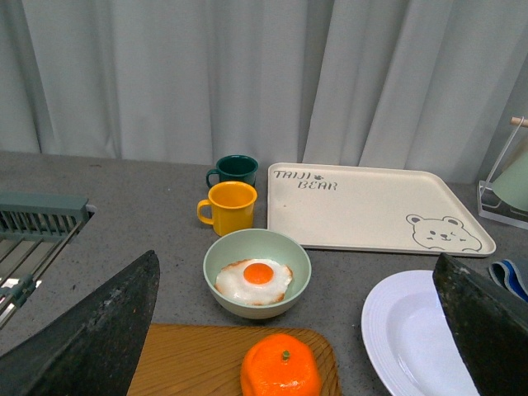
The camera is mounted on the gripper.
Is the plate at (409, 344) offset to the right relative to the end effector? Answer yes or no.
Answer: yes
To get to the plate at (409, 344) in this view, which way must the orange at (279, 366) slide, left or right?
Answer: right
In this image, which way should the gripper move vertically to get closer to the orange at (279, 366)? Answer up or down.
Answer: down
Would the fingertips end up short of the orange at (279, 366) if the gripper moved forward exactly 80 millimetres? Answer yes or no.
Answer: yes
